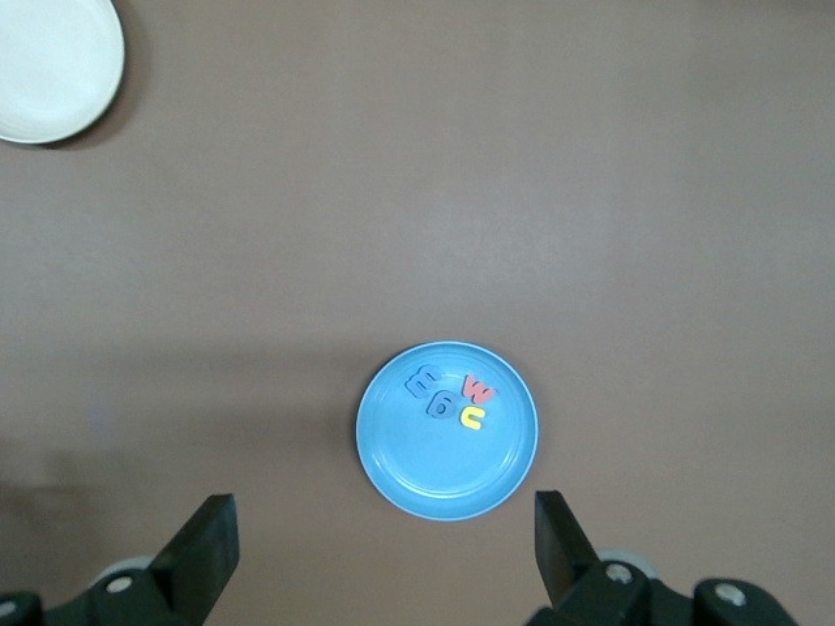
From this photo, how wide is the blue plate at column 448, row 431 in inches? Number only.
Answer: 7.7
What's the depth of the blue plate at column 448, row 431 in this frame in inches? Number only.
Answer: 22.3
